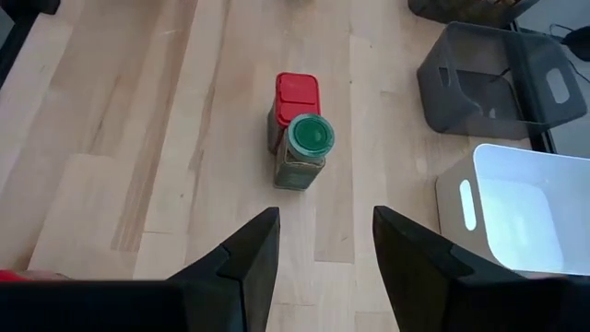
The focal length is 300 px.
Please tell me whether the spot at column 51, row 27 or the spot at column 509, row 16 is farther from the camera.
The spot at column 509, row 16 is the more distant one.
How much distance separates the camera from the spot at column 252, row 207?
345 millimeters or so.
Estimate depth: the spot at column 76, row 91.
About 352 millimeters.
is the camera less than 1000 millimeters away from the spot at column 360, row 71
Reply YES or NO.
YES.
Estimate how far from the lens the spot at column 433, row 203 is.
Approximately 396 millimeters.
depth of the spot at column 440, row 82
Estimated at 410 millimeters.
